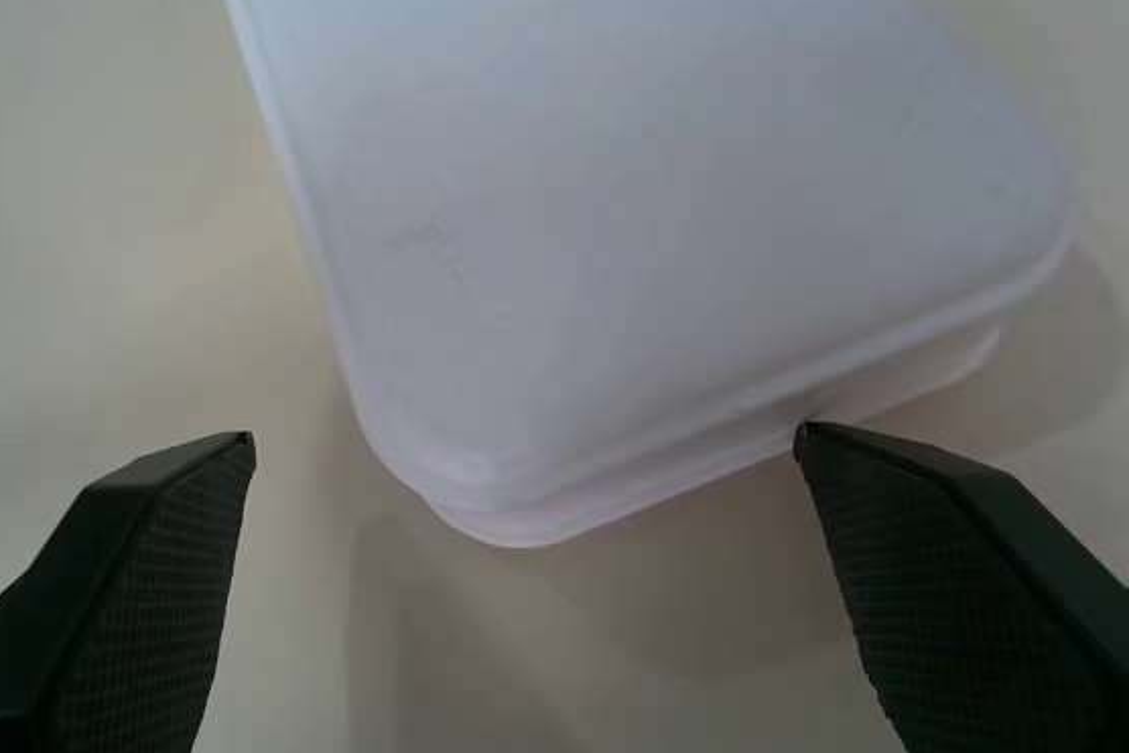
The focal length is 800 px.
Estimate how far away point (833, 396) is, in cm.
9.5
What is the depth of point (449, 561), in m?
0.116
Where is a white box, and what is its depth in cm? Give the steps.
Pixel: (644, 161)
Edges: (308, 241), (954, 36)
Span in pixels = √((954 − 308)² + (241 − 36)²) = 678 px
Real span ≈ 8.6 cm
Distance from the camera = focal length × real span / span in pixels = 800 × 8.6 / 678 = 10.1 cm
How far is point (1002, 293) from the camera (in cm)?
8.8
